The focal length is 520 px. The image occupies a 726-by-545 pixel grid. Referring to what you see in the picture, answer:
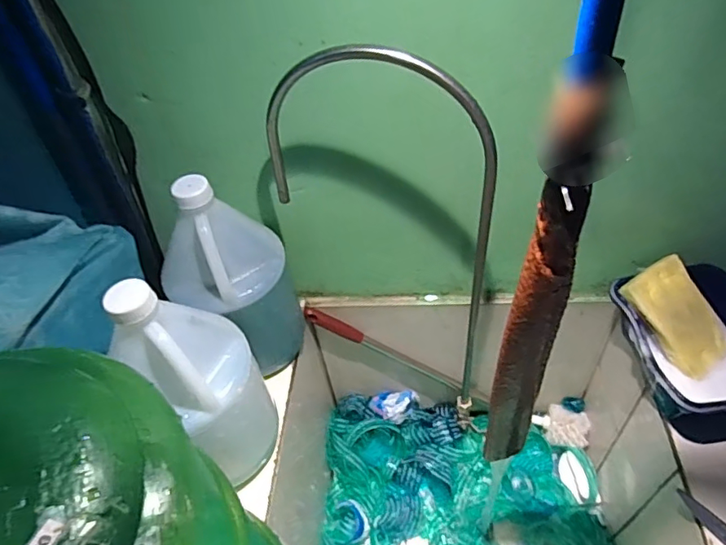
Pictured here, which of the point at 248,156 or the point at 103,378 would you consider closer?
the point at 103,378

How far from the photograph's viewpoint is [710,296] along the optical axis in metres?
0.664

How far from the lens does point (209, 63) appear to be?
1.821ft

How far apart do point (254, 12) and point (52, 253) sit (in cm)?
30.2

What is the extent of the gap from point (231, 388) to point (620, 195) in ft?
1.804

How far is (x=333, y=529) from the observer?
90.2 cm

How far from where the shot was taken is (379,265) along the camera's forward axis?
0.762 meters

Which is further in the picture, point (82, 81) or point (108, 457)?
point (82, 81)

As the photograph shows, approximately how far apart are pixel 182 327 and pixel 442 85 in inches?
12.72

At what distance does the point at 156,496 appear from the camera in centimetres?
26.7

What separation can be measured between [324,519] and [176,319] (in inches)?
22.95

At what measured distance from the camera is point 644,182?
26.10 inches

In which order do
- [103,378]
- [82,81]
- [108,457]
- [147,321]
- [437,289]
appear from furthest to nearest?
1. [437,289]
2. [82,81]
3. [147,321]
4. [103,378]
5. [108,457]

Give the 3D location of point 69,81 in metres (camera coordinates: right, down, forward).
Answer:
(-0.302, -0.197, 0.553)

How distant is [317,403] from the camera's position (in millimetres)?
978

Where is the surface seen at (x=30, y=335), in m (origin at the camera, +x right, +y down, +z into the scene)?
(-0.291, 0.055, 0.473)

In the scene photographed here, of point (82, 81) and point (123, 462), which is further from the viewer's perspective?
point (82, 81)

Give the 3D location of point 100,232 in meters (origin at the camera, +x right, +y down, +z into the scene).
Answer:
(-0.275, -0.042, 0.563)

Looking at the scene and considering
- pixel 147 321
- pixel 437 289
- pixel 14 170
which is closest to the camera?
pixel 147 321

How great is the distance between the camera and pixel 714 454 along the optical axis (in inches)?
23.73

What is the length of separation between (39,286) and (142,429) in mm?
252

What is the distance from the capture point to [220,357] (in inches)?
20.96

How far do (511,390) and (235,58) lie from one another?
0.443m
